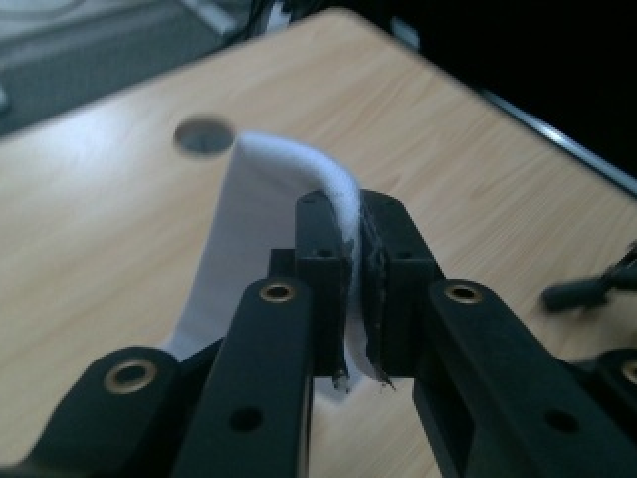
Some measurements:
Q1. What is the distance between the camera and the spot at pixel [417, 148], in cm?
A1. It's about 38.1 cm away.

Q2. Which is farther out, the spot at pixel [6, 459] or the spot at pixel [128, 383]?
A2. Farther: the spot at pixel [6, 459]

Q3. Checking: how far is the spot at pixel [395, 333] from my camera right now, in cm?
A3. Roughly 8.5 cm from the viewpoint.

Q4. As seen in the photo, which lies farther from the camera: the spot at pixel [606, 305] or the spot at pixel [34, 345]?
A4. The spot at pixel [606, 305].

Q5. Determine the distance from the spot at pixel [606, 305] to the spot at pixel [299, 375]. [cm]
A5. The distance is about 33.5 cm.

